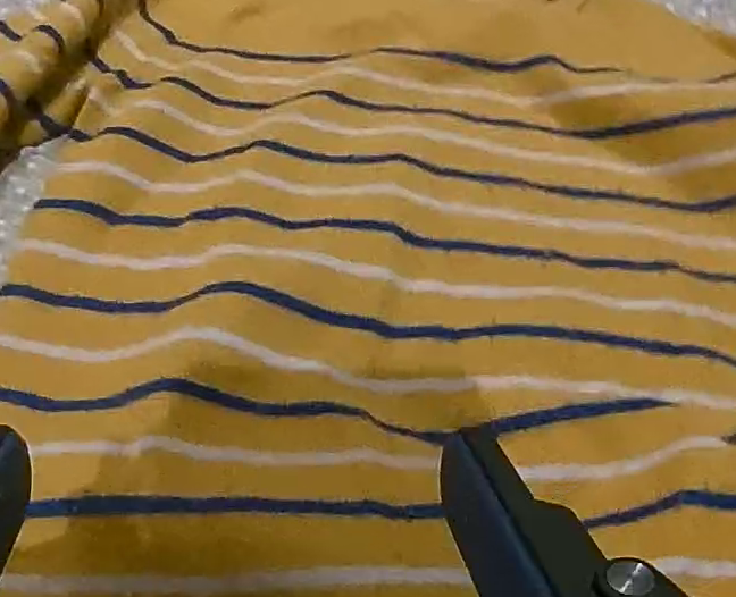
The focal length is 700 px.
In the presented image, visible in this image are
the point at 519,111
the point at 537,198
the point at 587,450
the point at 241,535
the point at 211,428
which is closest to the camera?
the point at 241,535

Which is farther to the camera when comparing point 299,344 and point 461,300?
point 461,300

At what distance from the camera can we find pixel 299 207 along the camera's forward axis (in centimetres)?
25.9

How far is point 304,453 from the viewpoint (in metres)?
0.184

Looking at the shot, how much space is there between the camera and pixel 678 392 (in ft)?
0.747

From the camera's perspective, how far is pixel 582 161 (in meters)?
0.305

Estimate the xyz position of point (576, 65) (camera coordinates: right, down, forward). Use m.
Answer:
(0.113, -0.119, 0.342)

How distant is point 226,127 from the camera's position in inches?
11.17

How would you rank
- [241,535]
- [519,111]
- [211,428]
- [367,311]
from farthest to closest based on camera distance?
[519,111] → [367,311] → [211,428] → [241,535]

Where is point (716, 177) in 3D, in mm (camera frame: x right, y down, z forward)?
(167, -53, 299)

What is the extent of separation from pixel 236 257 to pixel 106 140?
0.081 m

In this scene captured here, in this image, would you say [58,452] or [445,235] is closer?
[58,452]

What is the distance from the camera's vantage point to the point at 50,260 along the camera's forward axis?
22.6cm

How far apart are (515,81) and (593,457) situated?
0.652ft

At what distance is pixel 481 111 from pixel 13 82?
211mm

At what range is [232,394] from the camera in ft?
0.641

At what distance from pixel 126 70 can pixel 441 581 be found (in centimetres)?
25.7

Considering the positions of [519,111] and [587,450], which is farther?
[519,111]

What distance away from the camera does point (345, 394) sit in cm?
20.8

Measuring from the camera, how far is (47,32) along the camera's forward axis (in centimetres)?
27.9

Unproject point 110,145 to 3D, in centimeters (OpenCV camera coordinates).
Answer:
(-10.1, -6.1, 25.9)

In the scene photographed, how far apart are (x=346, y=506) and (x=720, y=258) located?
0.678ft

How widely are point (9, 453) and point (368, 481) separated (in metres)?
0.103
